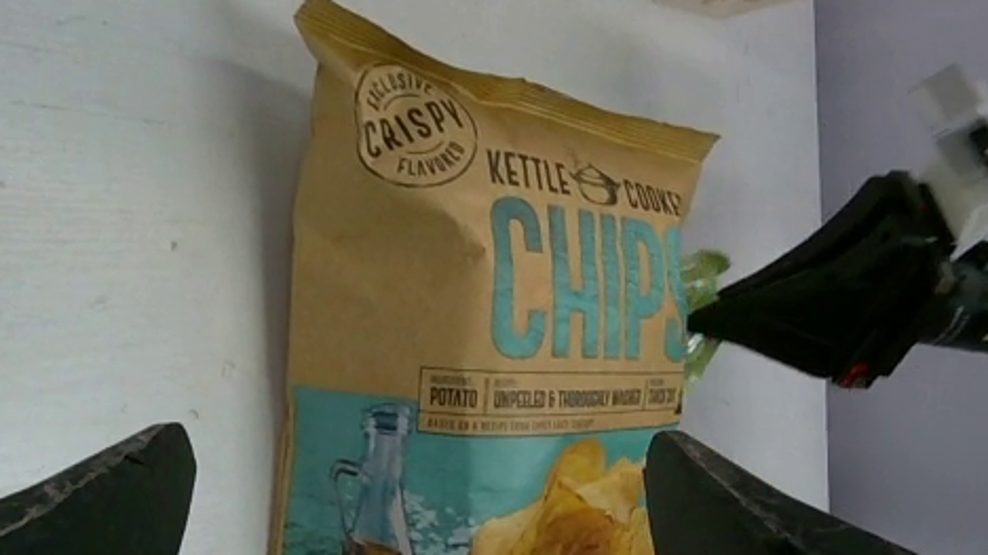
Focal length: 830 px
1. If the gripper were to line up with the chips bag at (x=486, y=361), would it shift left or right? Reply in plain English.
Going by the photo, right.
2. In gripper-forward terms, how far away is the chips bag at (x=486, y=361) from the tips? Reply in plain English.
That'd be 3.4 in.
